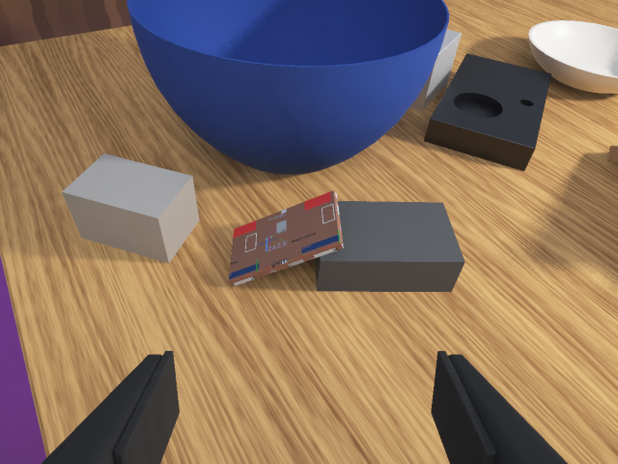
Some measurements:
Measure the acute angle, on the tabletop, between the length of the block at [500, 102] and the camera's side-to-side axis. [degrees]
64 deg
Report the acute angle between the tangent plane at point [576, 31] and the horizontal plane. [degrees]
59 deg
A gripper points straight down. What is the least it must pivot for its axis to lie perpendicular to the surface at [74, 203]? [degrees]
90 deg
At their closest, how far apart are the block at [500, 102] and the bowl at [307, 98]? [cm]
3.5 cm
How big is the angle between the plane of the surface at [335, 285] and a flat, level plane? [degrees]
90 deg
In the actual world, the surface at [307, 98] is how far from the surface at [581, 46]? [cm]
45.9 cm
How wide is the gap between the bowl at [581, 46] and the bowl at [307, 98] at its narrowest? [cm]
18.5 cm
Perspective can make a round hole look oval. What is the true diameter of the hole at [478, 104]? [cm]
4.4 cm
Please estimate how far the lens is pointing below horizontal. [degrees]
45 deg
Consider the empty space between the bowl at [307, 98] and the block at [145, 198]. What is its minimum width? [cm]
3.2 cm
